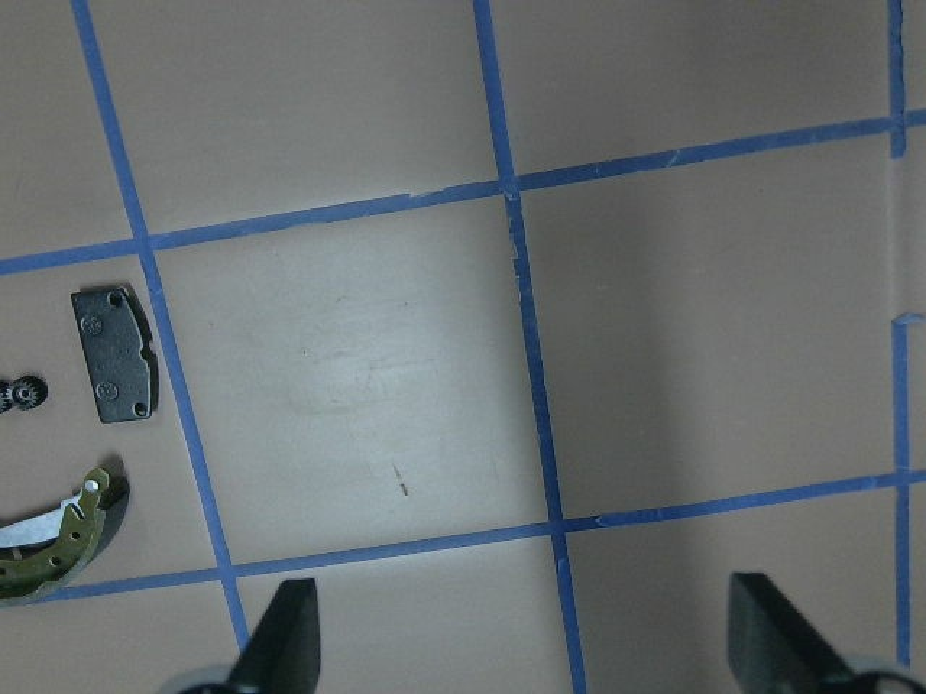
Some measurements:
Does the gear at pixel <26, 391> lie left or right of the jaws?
Left, as far as I can tell.
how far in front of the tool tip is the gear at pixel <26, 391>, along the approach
About 11.3 in.
